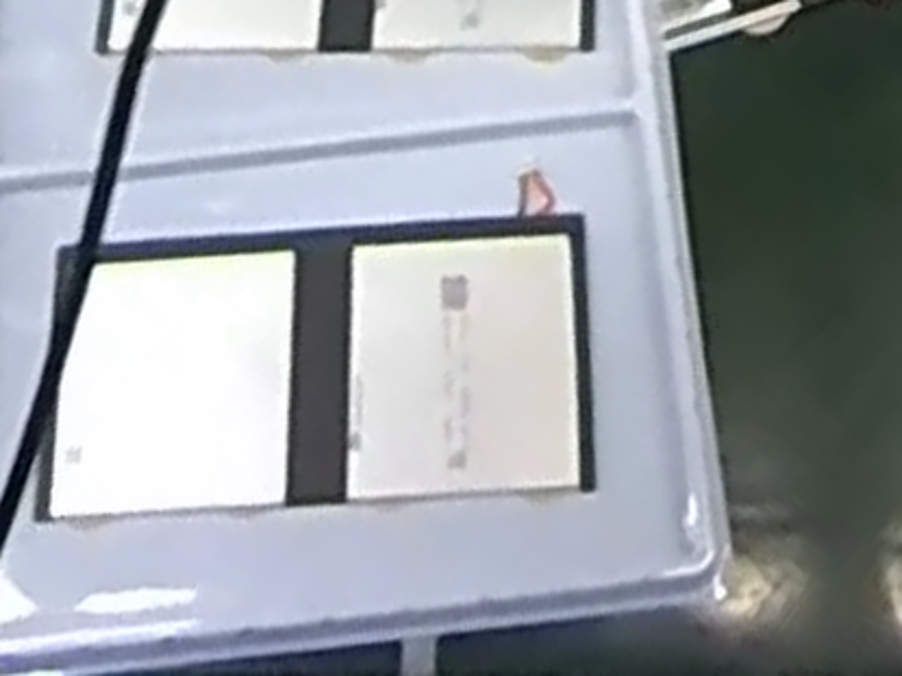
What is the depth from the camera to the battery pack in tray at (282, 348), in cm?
55.3
